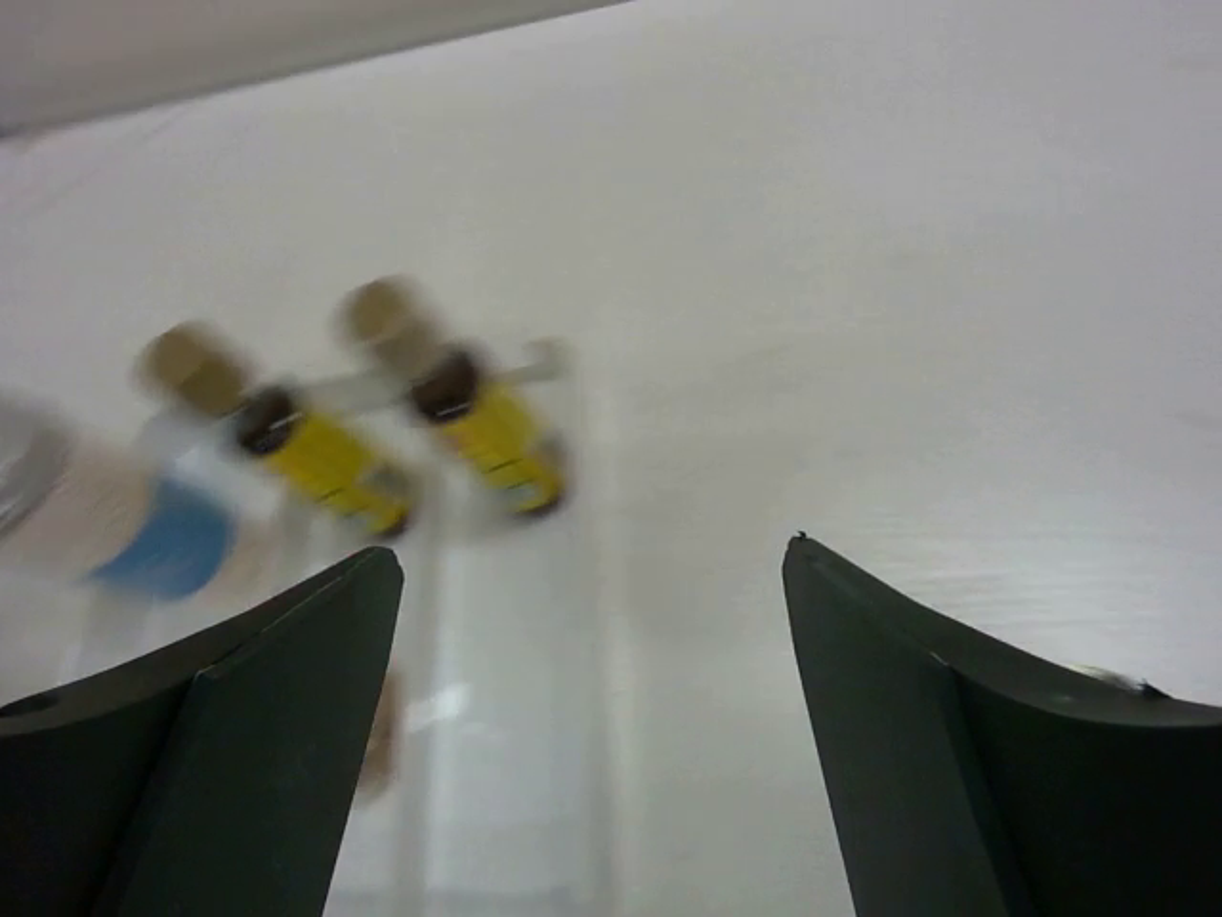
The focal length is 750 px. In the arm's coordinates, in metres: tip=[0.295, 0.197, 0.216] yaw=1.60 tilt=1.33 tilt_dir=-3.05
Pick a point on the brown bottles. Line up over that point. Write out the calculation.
Brown bottles: pixel (325, 463)
Where the gripper would land: (734, 702)
Gap right in the picture ≈ -0.152 m
Gap up in the picture ≈ 0.093 m
Picture right, in the arm's axes = (cos(yaw), sin(yaw)) = (cos(1.60), sin(1.60)) = (-0.029, 1.000)
Picture up, in the arm's axes = (-sin(yaw), cos(yaw)) = (-1.000, -0.029)
Move = gap right · picture right + gap up · picture up = -0.152 · (-0.029, 1.000) + 0.093 · (-1.000, -0.029) = (-0.089, -0.155) m
Goal = tip + move = (0.295, 0.197) + (-0.089, -0.155) = (0.206, 0.042) m
Distance to move = √((-0.089)² + (-0.155)²) = 0.179 m
Lined up already (within 0.02 m)? 0.179 ≥ 0.02, so no
